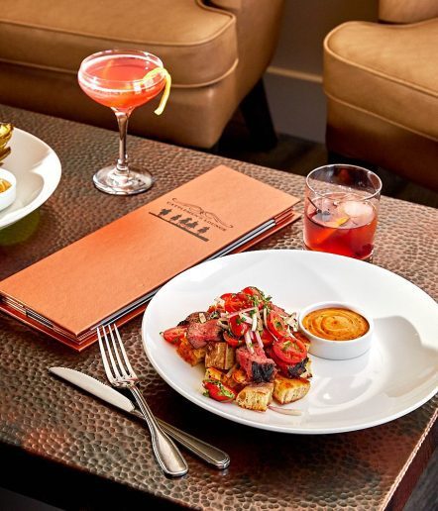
1. Of the coupe cocktail glass at pixel column 123, row 97 and the small white bowl at pixel column 337, row 346, which has the smaller depth?
A) the coupe cocktail glass
B) the small white bowl
B) the small white bowl
2. Depth to the silver fork at pixel column 130, row 381, please.
A) 1.3 meters
B) 1.9 meters
A) 1.3 meters
3. In this picture, how far from the camera is pixel column 79, row 365?
A) 1.9 meters
B) 1.3 meters
B) 1.3 meters
4. Depth estimate for the food on plate at pixel column 245, row 350, please.
A) 1.9 meters
B) 1.3 meters
B) 1.3 meters
5. Tell me: the silver knife at pixel column 130, row 407 or pixel column 345, row 195, which is nearer the camera?
A) pixel column 345, row 195
B) the silver knife at pixel column 130, row 407
B) the silver knife at pixel column 130, row 407
6. Length of the straight line joining the coupe cocktail glass at pixel column 123, row 97 and the ramekin of orange sauce at pixel column 336, row 330?
A) 0.7 meters
B) 0.4 meters
B) 0.4 meters
7. Answer this for the image: pixel column 149, row 167 closer to the camera than pixel column 307, row 391?
A) Yes
B) No
B) No
8. If I'm looking through this camera, how far away is the ramekin of orange sauce at pixel column 336, row 330?
A) 1.3 meters
B) 2.0 meters
A) 1.3 meters
